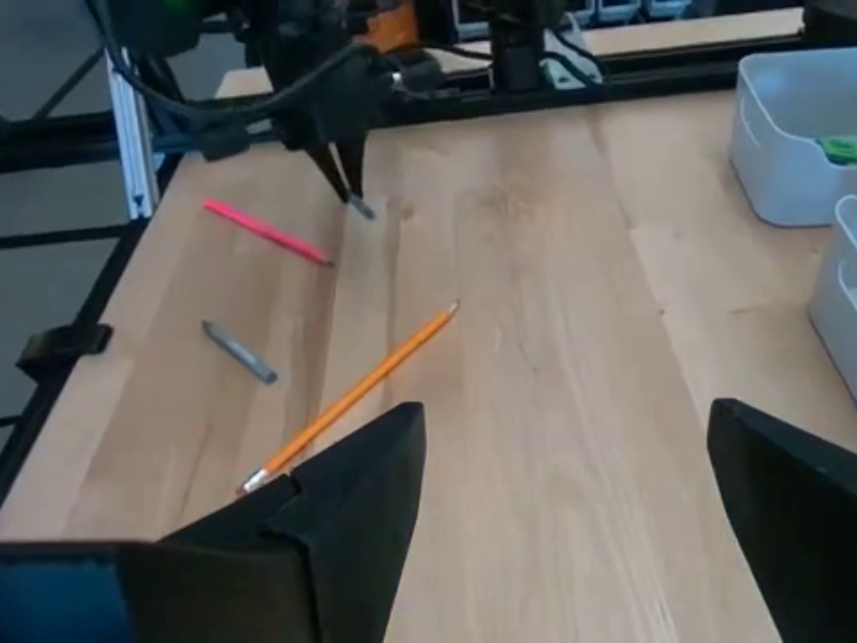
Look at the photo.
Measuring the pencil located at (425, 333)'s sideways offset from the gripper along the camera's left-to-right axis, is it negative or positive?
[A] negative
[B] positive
[A] negative
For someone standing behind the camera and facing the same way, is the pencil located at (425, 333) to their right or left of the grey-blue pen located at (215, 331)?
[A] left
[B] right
[B] right
